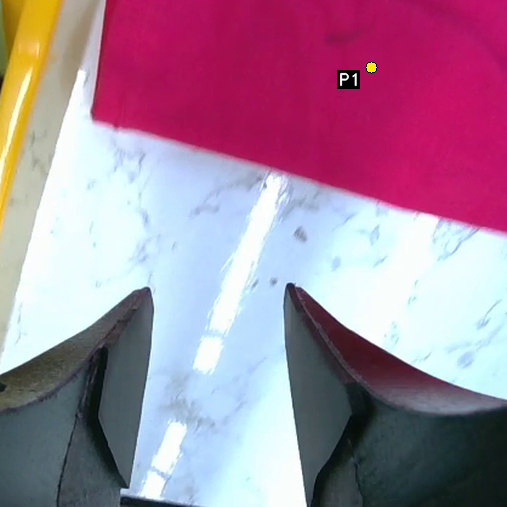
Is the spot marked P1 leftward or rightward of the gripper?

Right, no doubt.

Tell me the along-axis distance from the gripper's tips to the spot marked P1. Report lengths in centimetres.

Looks like 15.7 centimetres.

